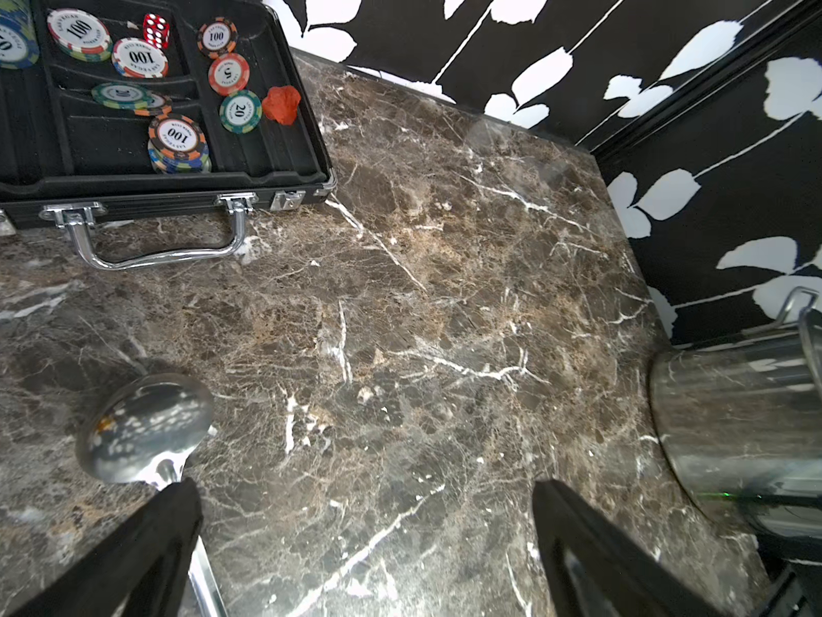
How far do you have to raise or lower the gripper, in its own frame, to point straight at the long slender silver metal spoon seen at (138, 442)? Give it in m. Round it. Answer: You'd move 0.07 m down.
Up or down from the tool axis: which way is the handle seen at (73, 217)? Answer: You'd move up.
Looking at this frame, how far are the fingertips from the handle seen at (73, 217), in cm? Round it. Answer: Around 24 cm, I'd say.
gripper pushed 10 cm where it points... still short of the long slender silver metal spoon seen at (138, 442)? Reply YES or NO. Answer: NO
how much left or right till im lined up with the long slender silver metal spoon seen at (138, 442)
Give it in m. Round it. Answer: 0.13 m to the left, more or less.
